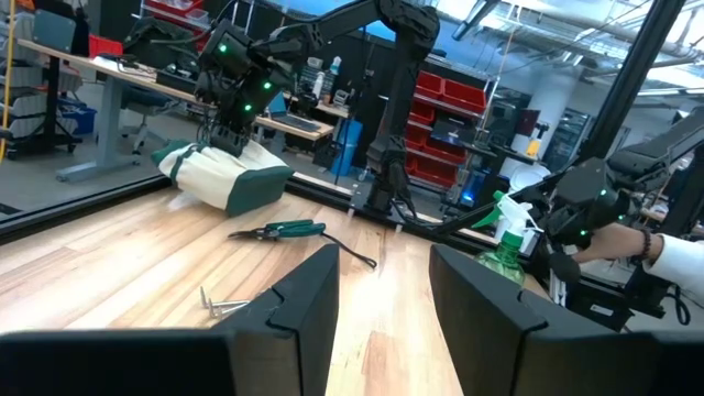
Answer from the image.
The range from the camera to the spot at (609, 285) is 79 centimetres.
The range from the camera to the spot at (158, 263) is 40 centimetres.
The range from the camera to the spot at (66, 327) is 29 centimetres.
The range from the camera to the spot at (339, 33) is 61 centimetres.
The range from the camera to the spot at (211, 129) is 59 centimetres.
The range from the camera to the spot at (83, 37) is 213 centimetres.
